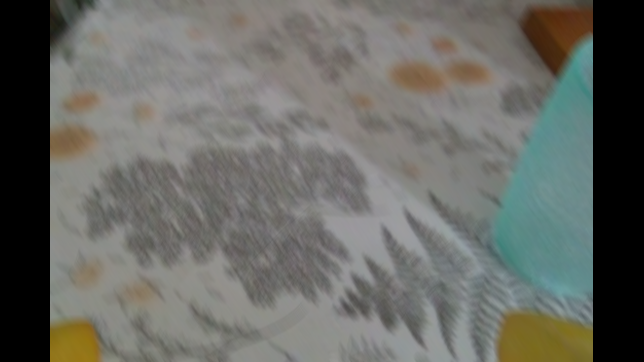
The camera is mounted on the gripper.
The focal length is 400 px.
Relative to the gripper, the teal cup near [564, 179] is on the right.
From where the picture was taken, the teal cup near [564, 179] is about 6 inches away.
